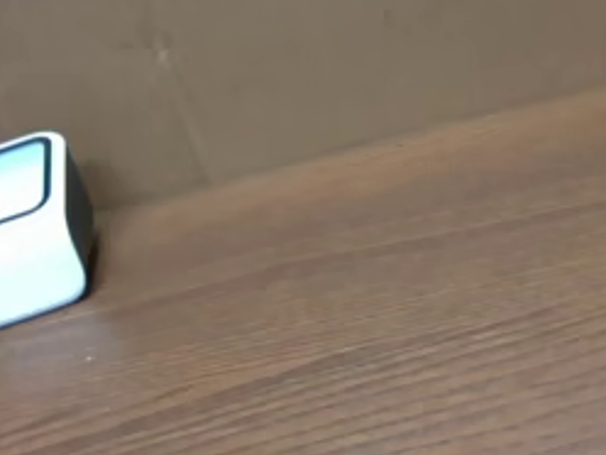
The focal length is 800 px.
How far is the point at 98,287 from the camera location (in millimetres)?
563

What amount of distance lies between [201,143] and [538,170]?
0.274 m

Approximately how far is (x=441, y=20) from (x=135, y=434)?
1.179ft

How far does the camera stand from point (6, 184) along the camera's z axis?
570 mm

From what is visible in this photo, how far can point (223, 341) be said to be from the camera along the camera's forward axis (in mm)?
459

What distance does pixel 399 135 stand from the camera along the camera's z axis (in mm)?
628

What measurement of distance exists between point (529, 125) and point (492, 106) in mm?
45

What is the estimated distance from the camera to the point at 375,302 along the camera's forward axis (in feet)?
1.462

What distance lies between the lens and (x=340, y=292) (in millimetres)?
466

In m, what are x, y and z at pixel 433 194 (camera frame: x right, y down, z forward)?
(0.088, -0.023, 0.530)

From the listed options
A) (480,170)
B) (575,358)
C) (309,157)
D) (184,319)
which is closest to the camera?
(575,358)

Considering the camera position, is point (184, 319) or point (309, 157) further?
point (309, 157)

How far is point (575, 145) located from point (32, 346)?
38.0 centimetres

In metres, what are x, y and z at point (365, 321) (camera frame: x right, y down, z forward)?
(0.034, 0.050, 0.433)

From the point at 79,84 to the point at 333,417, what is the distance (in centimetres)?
37.7

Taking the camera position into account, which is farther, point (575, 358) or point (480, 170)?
point (480, 170)

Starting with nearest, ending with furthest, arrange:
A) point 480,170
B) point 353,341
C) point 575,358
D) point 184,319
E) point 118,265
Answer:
point 575,358
point 353,341
point 184,319
point 480,170
point 118,265

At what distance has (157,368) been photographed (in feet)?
1.502

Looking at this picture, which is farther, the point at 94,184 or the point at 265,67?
the point at 94,184

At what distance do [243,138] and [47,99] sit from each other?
0.160 meters

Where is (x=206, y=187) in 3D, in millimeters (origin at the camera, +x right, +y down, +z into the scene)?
(-79, -34, 660)

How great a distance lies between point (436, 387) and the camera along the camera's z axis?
0.373m

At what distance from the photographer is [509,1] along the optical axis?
566 mm
